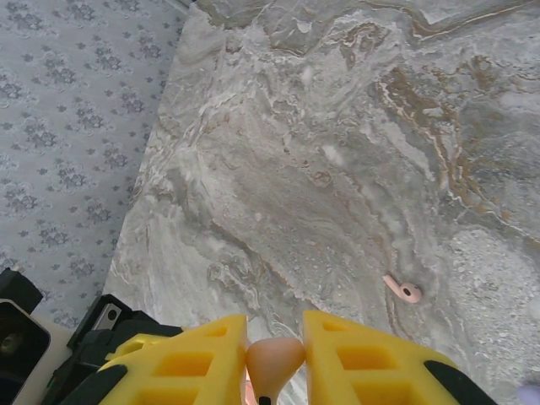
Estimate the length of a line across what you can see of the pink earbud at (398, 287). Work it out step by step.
Physical span ≈ 3.0 cm
Opposite edges: (383, 280), (420, 298)
Span in pixels = √((420 - 383)² + (298 - 280)²) = 41 px
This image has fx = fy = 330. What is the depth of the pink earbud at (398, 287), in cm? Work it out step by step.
Depth = focal length · physical span / span in pixels = 330 · 3.0 / 41 = 24.1 cm
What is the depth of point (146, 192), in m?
0.597
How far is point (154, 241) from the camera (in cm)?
54.1
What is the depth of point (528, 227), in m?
0.211
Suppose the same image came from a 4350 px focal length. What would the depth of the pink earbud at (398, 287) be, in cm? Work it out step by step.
Depth = focal length · physical span / span in pixels = 4350 · 3.0 / 41 = 318.3 cm
